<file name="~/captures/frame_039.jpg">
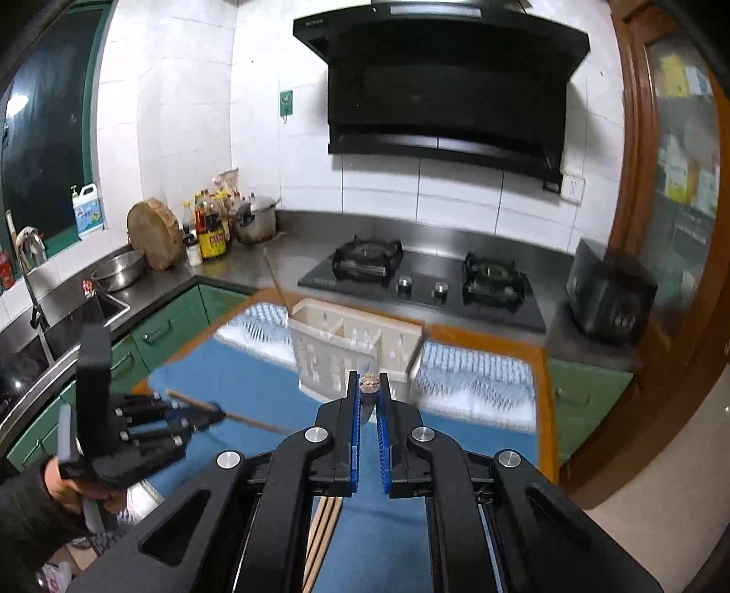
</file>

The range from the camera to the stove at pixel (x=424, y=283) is 870 mm.
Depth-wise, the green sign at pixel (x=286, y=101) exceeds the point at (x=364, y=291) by 165 mm.
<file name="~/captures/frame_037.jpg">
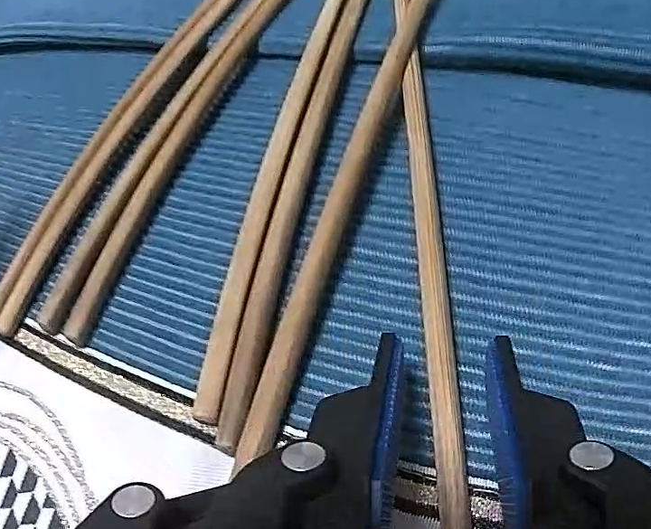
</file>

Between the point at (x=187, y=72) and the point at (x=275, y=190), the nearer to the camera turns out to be the point at (x=275, y=190).
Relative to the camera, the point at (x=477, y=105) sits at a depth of 183 mm.
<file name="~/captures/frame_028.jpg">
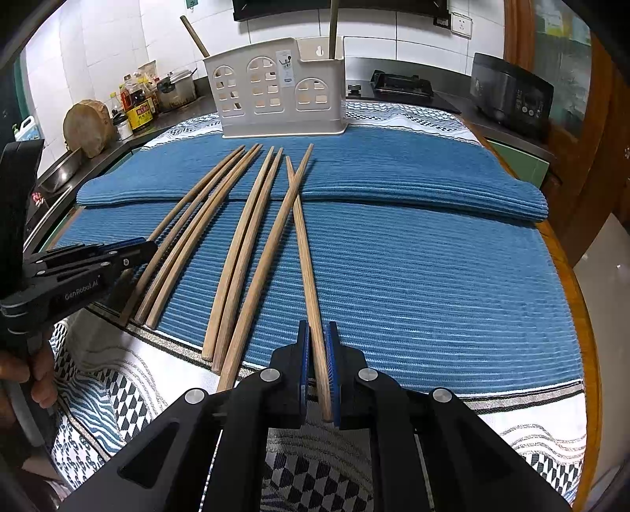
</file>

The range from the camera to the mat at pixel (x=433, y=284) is 142 mm.
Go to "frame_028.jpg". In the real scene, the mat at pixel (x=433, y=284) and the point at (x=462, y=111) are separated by 736 mm, point to point.
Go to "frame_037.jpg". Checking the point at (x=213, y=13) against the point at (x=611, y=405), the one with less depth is the point at (x=611, y=405).
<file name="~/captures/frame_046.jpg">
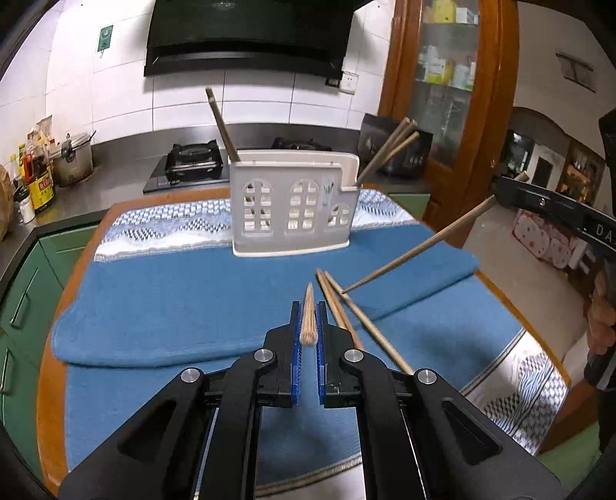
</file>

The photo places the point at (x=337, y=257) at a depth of 372 mm.
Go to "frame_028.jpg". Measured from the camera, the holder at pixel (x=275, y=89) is 245 mm away.
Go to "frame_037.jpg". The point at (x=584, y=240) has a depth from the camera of 145 mm.
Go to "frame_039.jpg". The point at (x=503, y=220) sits 965 mm from the camera.
